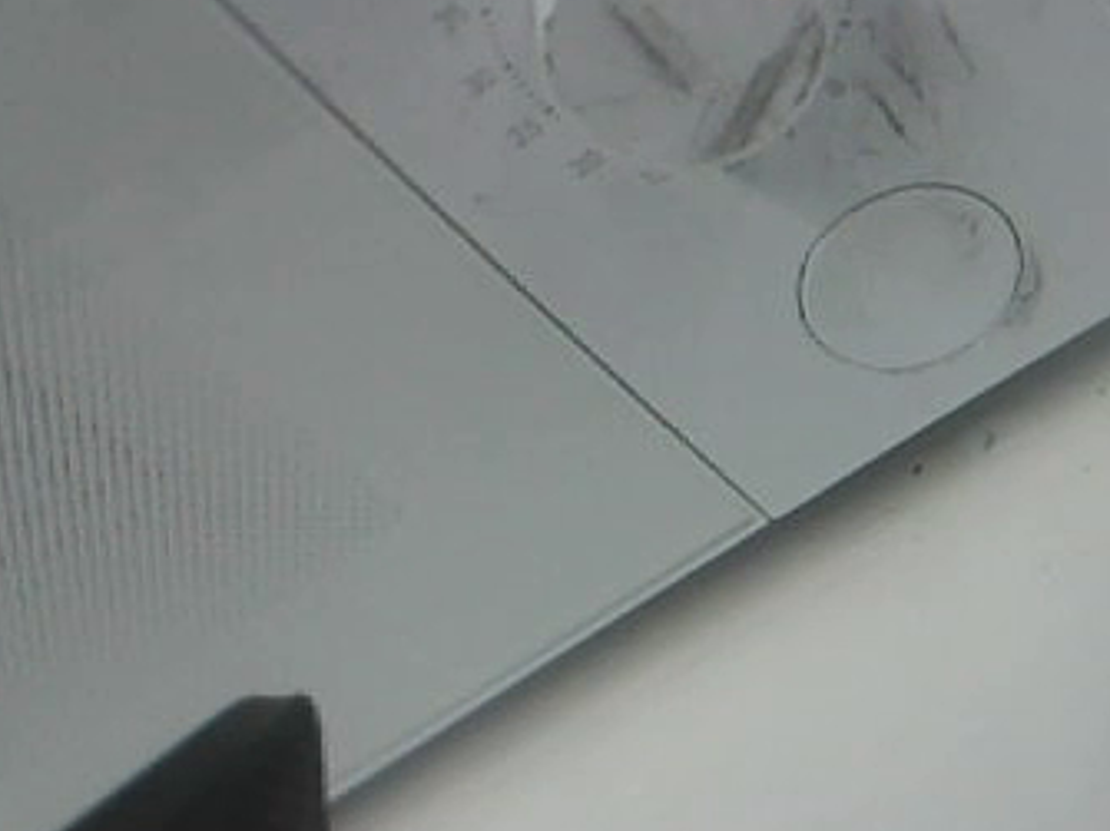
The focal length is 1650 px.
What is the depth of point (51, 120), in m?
0.217
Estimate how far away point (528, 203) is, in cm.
23.7
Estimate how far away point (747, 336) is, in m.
0.258
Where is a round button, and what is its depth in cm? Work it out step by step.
Position in the image: (912, 276)
Endpoints: (809, 328), (1011, 228)
Span in the image = sqrt((1011 - 809)^2 + (328 - 228)^2) = 225 px
Real span: about 3.5 cm
Distance = focal length * real span / span in the image = 1650 * 3.5 / 225 = 25.7 cm
